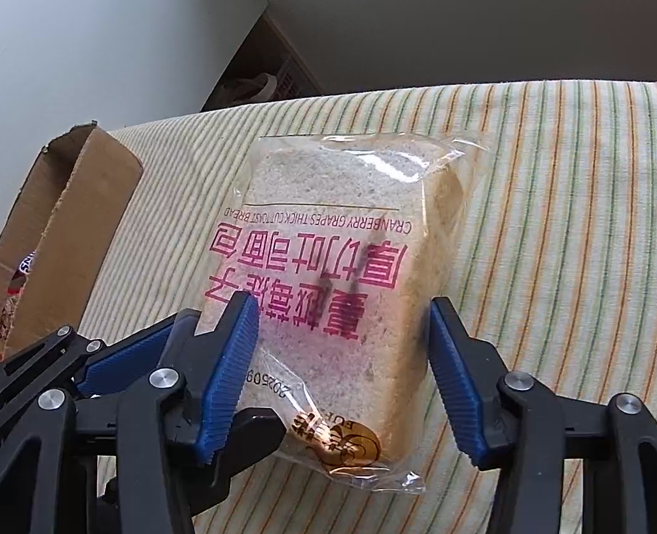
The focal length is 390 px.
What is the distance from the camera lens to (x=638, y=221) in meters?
0.123

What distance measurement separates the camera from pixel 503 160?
16.3 centimetres

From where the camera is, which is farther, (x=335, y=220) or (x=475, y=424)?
(x=335, y=220)

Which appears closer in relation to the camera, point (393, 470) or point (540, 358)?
point (393, 470)

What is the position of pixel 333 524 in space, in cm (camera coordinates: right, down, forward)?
(0.2, 11.1, 14.2)

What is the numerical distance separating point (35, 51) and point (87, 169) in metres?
0.260

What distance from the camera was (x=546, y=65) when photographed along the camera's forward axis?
0.545 meters

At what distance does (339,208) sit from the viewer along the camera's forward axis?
123mm

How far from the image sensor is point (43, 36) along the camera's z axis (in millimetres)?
334

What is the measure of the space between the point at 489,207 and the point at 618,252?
6.1 cm

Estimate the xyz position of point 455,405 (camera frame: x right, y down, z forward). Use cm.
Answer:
(3.0, 3.4, 8.8)

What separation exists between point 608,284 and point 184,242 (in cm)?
23.9

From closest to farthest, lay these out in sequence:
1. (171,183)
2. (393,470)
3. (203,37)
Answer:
1. (393,470)
2. (171,183)
3. (203,37)

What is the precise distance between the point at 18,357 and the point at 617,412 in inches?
8.49

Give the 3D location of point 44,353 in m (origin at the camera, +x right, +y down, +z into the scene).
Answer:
(-0.121, 0.043, 0.135)

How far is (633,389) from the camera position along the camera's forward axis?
10.6cm

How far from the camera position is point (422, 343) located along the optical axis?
11.2 cm

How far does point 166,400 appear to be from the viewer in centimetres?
7.5

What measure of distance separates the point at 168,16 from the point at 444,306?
600 mm

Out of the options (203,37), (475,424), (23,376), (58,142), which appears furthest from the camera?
(203,37)

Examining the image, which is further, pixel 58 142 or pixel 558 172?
pixel 58 142

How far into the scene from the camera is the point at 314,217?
0.413ft
